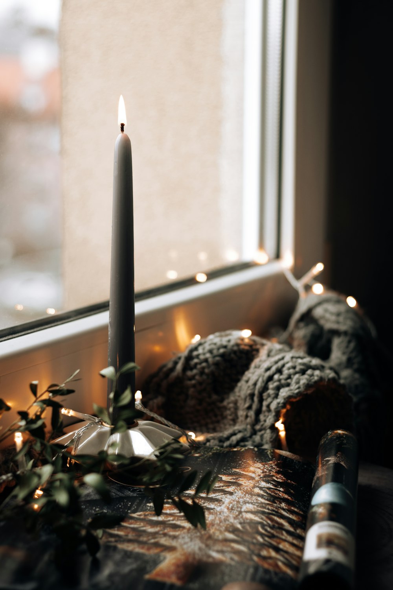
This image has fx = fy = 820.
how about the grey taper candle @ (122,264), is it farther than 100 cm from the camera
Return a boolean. False
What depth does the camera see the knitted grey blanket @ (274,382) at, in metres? 0.77
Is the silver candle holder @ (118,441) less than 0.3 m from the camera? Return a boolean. False
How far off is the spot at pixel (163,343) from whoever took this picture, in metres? 0.90
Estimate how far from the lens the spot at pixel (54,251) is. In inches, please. 34
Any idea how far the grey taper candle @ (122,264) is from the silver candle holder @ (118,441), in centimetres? 15
